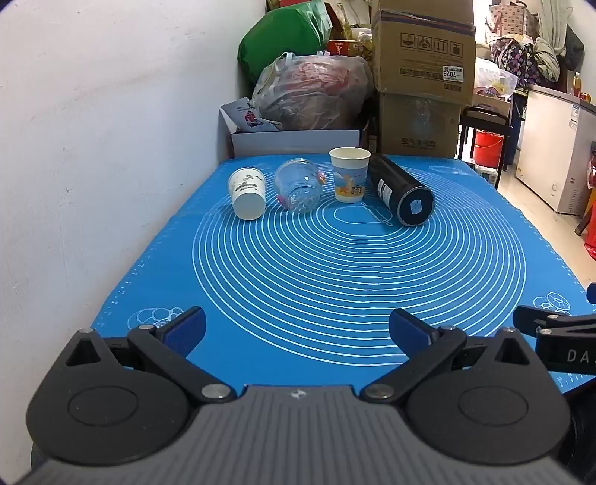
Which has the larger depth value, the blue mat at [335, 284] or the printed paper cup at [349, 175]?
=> the printed paper cup
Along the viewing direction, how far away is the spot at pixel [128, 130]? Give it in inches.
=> 13.9 inches
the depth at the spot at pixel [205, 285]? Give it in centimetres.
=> 32.0 centimetres
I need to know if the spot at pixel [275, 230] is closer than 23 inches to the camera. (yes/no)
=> yes
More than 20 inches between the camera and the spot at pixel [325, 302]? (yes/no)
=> no
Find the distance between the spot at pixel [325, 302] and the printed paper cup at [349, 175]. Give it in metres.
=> 0.236 metres
